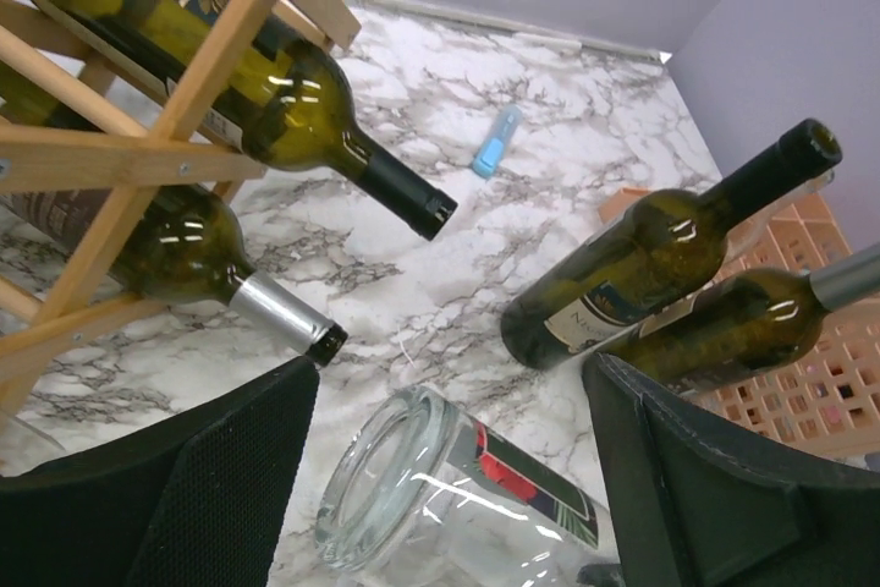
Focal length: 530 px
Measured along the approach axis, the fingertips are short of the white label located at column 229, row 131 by 17.0 centimetres.
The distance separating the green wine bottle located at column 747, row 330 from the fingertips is 29.0 centimetres.
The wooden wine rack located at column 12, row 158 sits 14.9 centimetres from the gripper's fingertips.
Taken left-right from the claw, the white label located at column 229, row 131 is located 12.4 centimetres left.
